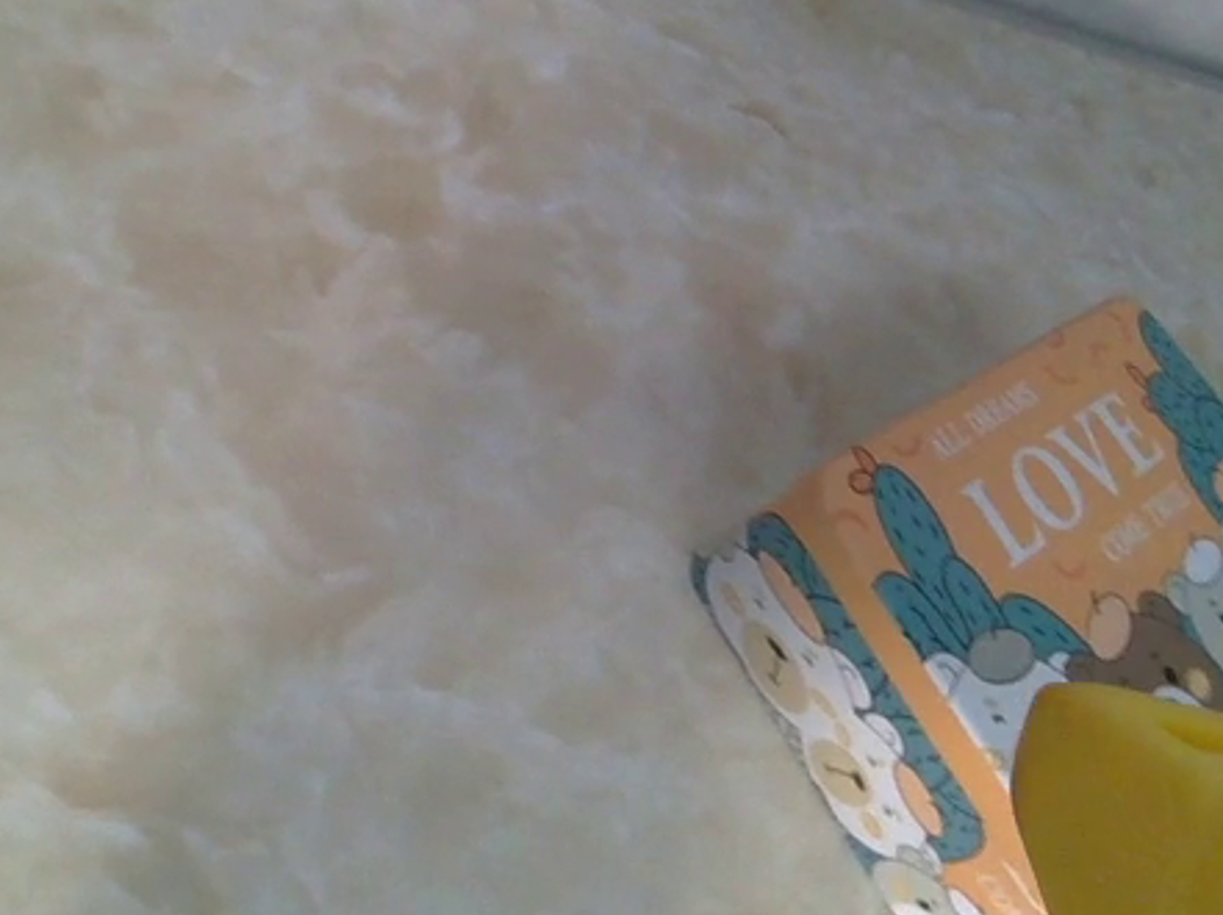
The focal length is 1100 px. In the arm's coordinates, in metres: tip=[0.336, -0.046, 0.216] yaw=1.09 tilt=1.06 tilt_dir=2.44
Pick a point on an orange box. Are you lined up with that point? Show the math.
Orange box: pixel (1024, 619)
Where the gripper would land if lowered vertically: (165, 910)
Offset right in the picture ≈ 0.204 m
Offset up in the picture ≈ 0.069 m
Picture right, in the arm's axes = (cos(yaw), sin(yaw)) = (cos(1.09), sin(1.09)) = (0.462, 0.887)
Picture up, in the arm's axes = (-sin(yaw), cos(yaw)) = (-0.887, 0.462)
Move = offset right × picture right + offset up × picture up = 0.204 × (0.462, 0.887) + 0.069 × (-0.887, 0.462) = (0.033, 0.213) m
Goal = tip + move = (0.336, -0.046) + (0.033, 0.213) = (0.369, 0.167) m
Distance to move = √(0.033² + 0.213²) = 0.216 m
Lined up (within 0.02 m)? 0.216 ≥ 0.02, so no
